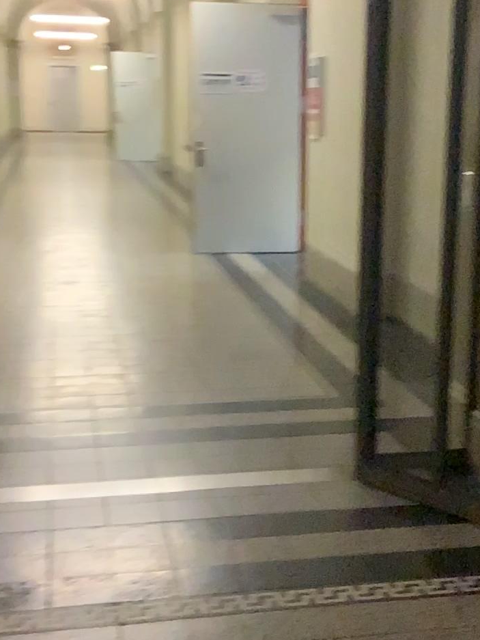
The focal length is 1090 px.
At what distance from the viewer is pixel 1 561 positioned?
362cm

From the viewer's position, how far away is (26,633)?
124 inches

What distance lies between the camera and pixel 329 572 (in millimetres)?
3546

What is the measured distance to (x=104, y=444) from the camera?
4723 millimetres

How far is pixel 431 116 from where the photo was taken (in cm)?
480

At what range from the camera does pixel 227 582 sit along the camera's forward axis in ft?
11.4

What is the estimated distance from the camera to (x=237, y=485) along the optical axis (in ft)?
14.2

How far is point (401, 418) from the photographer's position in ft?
14.4

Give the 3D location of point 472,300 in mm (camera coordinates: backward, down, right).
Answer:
(-4417, -79, 954)

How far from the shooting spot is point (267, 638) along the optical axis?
312cm
